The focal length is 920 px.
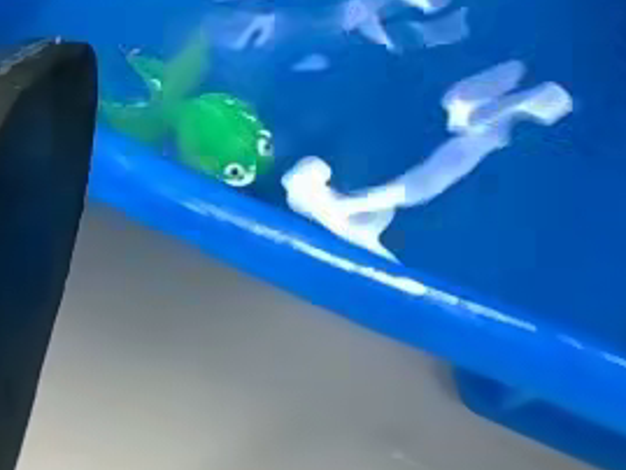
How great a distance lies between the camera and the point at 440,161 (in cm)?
18.1

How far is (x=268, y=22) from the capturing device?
19.7cm

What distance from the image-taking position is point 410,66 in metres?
0.189

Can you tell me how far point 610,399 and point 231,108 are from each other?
10.1 cm

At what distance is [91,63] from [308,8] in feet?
0.349

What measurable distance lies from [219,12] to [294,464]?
0.095 metres

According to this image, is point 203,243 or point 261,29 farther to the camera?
point 261,29

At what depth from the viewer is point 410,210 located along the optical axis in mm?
179

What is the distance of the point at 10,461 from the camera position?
0.075 m

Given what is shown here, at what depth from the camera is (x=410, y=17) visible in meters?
0.193

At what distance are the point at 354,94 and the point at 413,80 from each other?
0.041 feet

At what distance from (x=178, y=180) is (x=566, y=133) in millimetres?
87

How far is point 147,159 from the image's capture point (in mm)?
133

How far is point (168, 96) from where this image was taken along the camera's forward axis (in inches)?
7.57

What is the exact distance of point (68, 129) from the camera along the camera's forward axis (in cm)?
8.8

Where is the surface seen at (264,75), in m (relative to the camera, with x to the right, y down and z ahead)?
(-0.010, -0.034, 0.192)

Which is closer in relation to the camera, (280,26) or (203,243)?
(203,243)

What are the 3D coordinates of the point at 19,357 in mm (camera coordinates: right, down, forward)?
(-23, 10, 76)

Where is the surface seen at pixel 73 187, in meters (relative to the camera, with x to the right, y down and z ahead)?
(-0.023, -0.005, 0.091)
